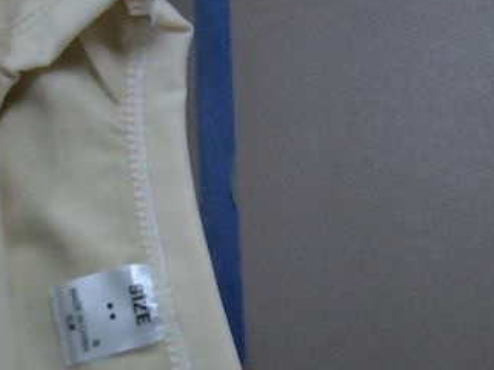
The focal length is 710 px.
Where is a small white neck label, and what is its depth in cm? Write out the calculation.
Location: (106, 315)
Edge pixels: (57, 325), (155, 301)
Size in the image = sqrt((155 - 57)^2 + (325 - 301)^2) = 101 px
True size: about 2.5 cm
Distance from the camera = focal length * true size / size in the image = 710 * 2.5 / 101 = 17.6 cm
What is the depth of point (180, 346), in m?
0.17
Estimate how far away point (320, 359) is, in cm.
16.9
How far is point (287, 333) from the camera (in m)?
0.17
